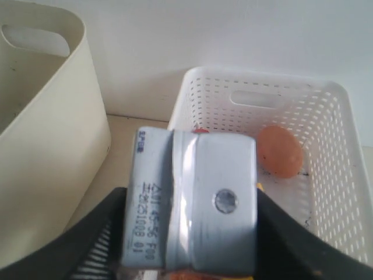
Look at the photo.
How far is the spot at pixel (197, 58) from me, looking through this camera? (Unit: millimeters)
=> 272 mm
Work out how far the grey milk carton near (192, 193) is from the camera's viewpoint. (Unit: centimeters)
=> 9 cm
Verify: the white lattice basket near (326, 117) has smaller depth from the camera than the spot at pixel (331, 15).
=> no
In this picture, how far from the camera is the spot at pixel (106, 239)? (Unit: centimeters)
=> 9 cm
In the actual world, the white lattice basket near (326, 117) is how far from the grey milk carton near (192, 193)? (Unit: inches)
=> 9 in
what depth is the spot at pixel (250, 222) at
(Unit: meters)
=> 0.09 m
